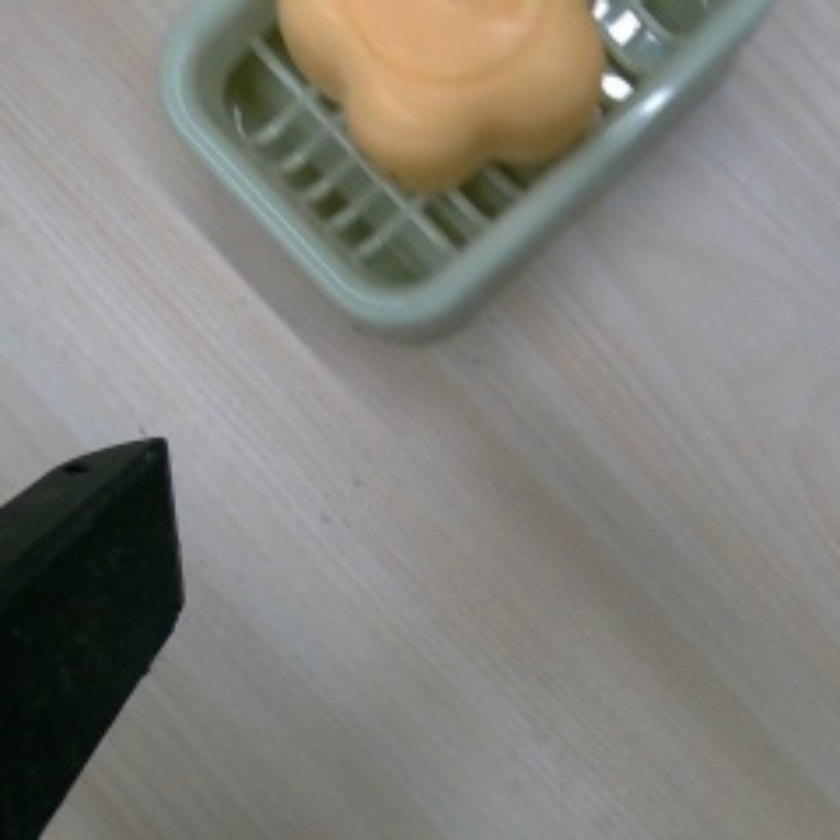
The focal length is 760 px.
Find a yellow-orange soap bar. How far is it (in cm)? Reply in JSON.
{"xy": [460, 78], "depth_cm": 13.7}
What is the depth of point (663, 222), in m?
0.190
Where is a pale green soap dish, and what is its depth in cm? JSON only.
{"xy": [411, 253], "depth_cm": 17.7}
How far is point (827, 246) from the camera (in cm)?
18.9
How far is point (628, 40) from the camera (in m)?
0.173
